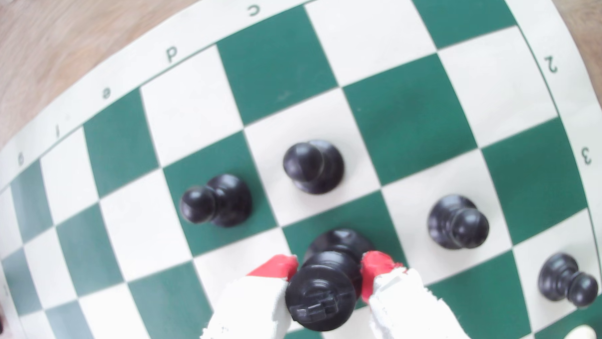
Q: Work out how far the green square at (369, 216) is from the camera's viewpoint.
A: 13.8cm
